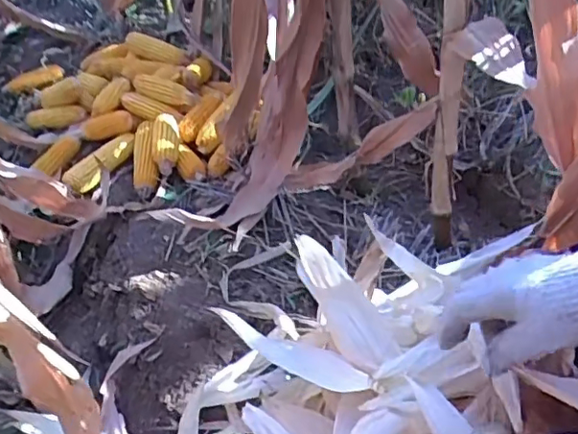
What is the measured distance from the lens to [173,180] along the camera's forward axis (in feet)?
3.959

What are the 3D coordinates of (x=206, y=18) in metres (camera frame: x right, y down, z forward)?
(-0.233, -0.559, 1.598)

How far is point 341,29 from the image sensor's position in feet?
3.350

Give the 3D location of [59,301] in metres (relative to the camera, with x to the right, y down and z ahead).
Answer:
(-0.454, 0.166, 1.122)

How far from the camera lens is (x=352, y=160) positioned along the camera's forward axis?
0.996 m

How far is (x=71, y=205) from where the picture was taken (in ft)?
2.974

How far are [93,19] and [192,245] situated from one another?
4.219ft

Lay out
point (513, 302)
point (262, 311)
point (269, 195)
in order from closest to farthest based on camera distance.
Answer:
point (513, 302), point (262, 311), point (269, 195)

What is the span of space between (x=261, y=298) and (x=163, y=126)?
0.502 meters

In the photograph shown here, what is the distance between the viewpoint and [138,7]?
238.9 centimetres

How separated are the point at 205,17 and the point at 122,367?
3.438ft

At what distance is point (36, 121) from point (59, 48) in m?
0.567

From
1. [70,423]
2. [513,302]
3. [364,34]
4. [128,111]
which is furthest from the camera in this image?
[364,34]

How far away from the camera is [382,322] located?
661 mm

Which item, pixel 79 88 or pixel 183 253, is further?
pixel 79 88

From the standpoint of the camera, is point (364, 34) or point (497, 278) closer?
point (497, 278)

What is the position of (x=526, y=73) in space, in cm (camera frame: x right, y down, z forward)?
(30.0, -18.1, 71.4)

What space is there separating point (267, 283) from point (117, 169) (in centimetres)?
52.0

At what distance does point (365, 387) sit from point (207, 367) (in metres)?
0.324

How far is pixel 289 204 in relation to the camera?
43.71 inches

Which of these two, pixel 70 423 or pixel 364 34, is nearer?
pixel 70 423

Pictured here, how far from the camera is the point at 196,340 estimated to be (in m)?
0.895

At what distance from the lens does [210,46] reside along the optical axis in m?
1.704
